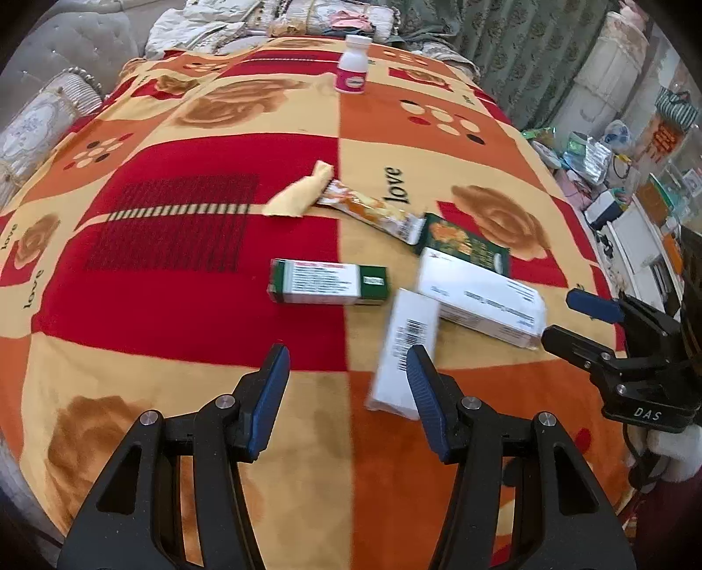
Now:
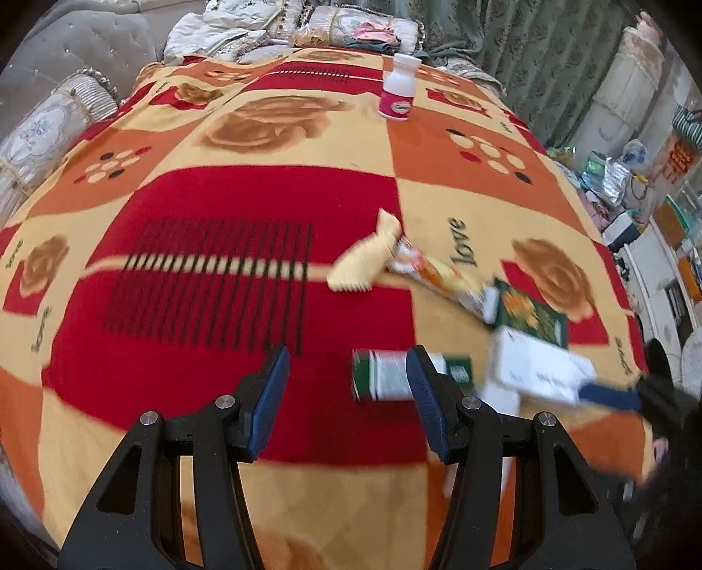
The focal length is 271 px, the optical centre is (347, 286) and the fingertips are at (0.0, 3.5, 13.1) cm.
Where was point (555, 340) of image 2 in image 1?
[493, 268]
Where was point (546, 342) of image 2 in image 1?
[481, 269]
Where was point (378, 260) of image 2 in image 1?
[308, 196]
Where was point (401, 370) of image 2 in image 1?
[314, 274]
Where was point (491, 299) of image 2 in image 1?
[417, 226]
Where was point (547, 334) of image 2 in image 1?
[483, 262]
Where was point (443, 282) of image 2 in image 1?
[366, 211]
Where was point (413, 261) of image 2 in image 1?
[341, 196]
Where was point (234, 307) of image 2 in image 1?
[187, 238]
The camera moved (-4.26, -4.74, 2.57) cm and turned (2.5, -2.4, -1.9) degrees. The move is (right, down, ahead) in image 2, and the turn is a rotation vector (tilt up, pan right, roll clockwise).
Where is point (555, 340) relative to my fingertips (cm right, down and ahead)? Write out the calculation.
In image 1: (493, 268)
Lens distortion: too large to triangulate
Depth by eye ≈ 17.6 cm
Right of the camera ≈ 17.6 cm
Down from the camera ≈ 4.5 cm
From the fingertips = (right, down, depth) − fingertips = (17.6, 4.5, 17.6) − (0.0, 3.5, 13.1) = (17.6, 1.0, 4.5) cm
Is that point where the fingertips would close? no
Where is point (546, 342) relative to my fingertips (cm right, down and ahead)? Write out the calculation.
In image 1: (481, 269)
Lens distortion: too large to triangulate
Depth by eye ≈ 17.4 cm
Right of the camera ≈ 16.1 cm
Down from the camera ≈ 4.6 cm
From the fingertips = (right, down, depth) − fingertips = (16.1, 4.6, 17.4) − (0.0, 3.5, 13.1) = (16.1, 1.1, 4.3) cm
Is that point where the fingertips would close? no
